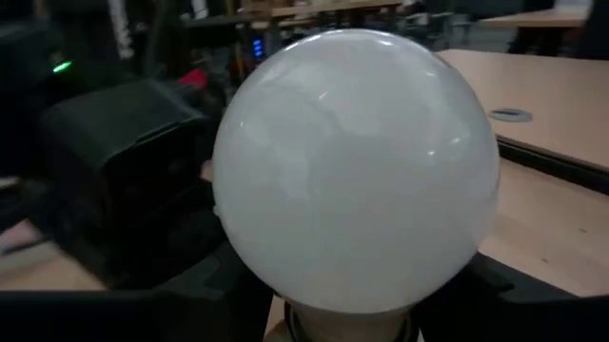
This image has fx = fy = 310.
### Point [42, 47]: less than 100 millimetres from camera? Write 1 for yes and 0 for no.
0

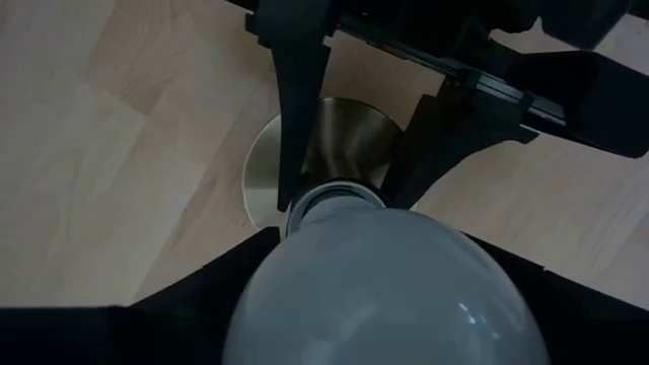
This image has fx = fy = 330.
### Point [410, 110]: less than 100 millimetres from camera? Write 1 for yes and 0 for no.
0

